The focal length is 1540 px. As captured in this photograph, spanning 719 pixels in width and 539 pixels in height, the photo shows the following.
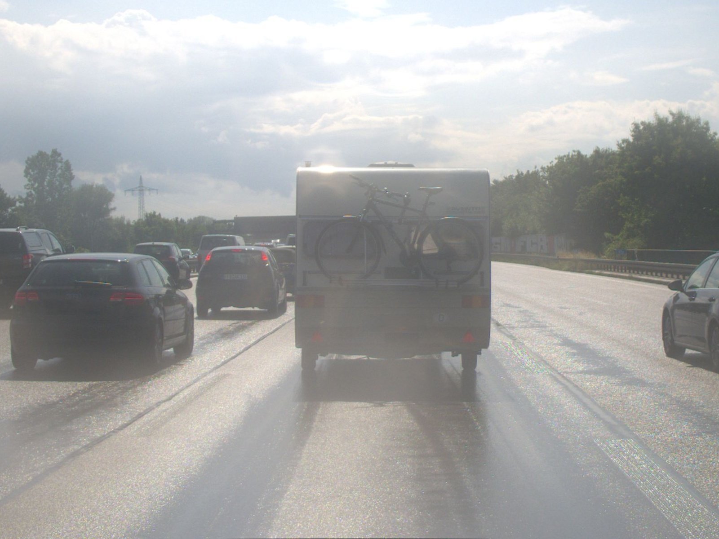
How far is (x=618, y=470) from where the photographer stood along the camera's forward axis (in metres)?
10.3

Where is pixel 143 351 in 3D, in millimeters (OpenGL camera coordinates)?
(-2461, -933, -17491)

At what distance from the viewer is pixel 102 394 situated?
1542cm

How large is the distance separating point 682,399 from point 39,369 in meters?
7.56

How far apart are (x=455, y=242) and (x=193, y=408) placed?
22.0 ft

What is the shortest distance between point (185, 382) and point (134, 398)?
186 cm

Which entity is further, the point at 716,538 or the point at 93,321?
the point at 93,321

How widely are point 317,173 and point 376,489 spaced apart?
25.8 ft

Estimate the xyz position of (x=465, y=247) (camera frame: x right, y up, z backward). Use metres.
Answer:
(1.38, 0.28, -20.03)

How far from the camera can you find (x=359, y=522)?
27.3 feet

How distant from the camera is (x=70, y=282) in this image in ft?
57.8

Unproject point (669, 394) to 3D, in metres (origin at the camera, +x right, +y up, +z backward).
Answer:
(3.10, -1.24, -15.39)

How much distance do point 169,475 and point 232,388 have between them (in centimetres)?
603

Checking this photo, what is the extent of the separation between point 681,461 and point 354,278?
640 centimetres

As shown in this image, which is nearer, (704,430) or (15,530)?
(15,530)

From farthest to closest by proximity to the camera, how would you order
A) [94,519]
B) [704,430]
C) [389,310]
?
[389,310] → [704,430] → [94,519]

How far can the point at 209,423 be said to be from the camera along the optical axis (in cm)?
1290

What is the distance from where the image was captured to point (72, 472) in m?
10.1

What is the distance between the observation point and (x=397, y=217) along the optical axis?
16.5 m

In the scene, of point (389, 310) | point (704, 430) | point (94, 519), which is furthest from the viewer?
point (389, 310)

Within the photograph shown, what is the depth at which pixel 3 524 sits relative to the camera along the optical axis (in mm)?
8279

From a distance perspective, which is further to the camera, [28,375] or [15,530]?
[28,375]

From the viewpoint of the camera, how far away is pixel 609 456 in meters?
10.8
